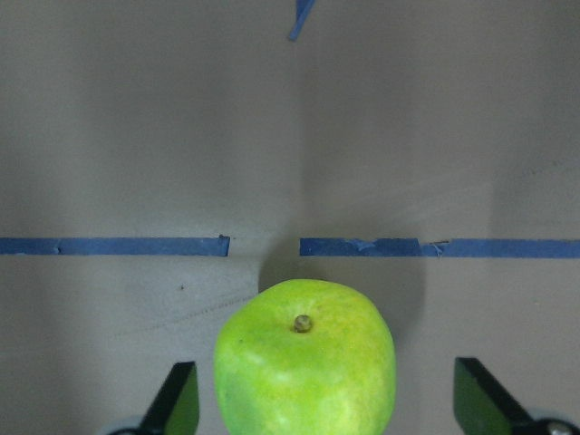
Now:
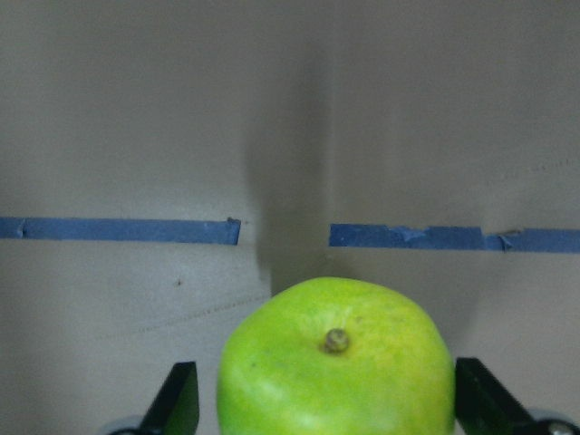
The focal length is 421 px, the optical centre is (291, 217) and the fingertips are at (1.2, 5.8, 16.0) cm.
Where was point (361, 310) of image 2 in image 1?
[321, 301]
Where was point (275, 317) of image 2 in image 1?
[256, 309]
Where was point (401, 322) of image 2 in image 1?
[350, 307]
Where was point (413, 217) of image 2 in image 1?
[364, 232]
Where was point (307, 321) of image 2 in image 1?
[281, 310]
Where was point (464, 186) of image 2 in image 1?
[402, 206]
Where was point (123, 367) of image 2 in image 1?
[137, 358]
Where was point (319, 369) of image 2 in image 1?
[288, 341]
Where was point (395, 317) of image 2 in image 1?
[346, 304]
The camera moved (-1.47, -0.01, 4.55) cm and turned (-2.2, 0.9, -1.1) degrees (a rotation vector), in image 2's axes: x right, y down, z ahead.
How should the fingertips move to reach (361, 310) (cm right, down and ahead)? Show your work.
In image 1: (321, 301)
Lens distortion: small
Without the rotation = (321, 301) rotated by (2.2, -0.9, 1.1) degrees = (313, 285)
Disparity in x = 313 - 361 = -48 px
Pixels from centre = 313 - 291 = 22 px
Depth = (focal length × move right - pixels from centre × move ahead) / disparity = (421 × (-1.47) - 22 × 4.55) / (-48) = (-618.87 - 100.1) / (-48) = -718.97 / (-48) = 15.0 cm
Right of the camera = (x - centre x) × depth / focal length = (361 - 291) × 15.0 / 421 = 2.5 cm
Down from the camera = (y - centre y) × depth / focal length = (310 - 217) × 15.0 / 421 = 3.3 cm
From the fingertips = (right, down, depth) - fingertips = (2.5, 3.3, 15.0) - (1.2, 5.8, 16.0) = (1.3, -2.5, -1.0) cm
Between the fingers? no
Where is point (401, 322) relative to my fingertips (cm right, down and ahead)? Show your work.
In image 1: (350, 307)
Lens distortion: small
Without the rotation = (350, 307) rotated by (2.2, -0.9, 1.1) degrees = (341, 291)
Disparity in x = 341 - 401 = -60 px
Pixels from centre = 341 - 291 = 50 px
Depth = (focal length × move right - pixels from centre × move ahead) / disparity = (421 × (-1.47) - 50 × 4.55) / (-60) = (-618.87 - 227.5) / (-60) = -846.37 / (-60) = 14.1 cm
Right of the camera = (x - centre x) × depth / focal length = (401 - 291) × 14.1 / 421 = 3.7 cm
Down from the camera = (y - centre y) × depth / focal length = (322 - 217) × 14.1 / 421 = 3.5 cm
From the fingertips = (right, down, depth) - fingertips = (3.7, 3.5, 14.1) - (1.2, 5.8, 16.0) = (2.5, -2.3, -1.9) cm
Between the fingers? no
